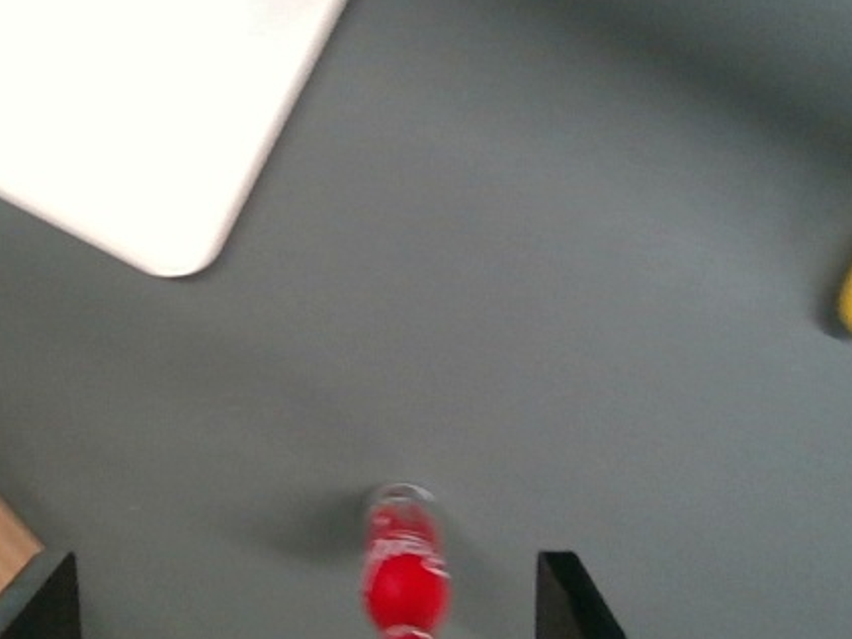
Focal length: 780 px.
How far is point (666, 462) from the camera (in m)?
0.576
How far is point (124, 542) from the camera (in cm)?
59.9
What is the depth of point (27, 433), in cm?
58.4
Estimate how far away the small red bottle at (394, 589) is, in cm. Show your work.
True size ≈ 5.1 cm
Endpoints: (363, 589), (448, 589)
Size in the image = 448 - 363 = 85 px
Depth = focal length * true size / size in the image = 780 * 5.1 / 85 = 46.8 cm
